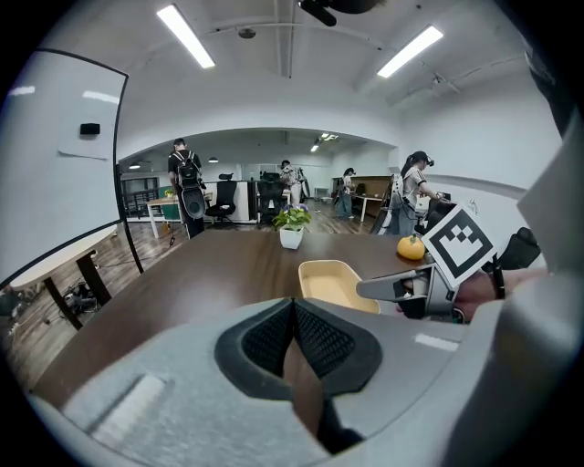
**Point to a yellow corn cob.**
not in the image

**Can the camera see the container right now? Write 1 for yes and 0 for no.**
1

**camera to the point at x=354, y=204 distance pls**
about 5.04 meters

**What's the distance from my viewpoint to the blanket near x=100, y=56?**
not visible

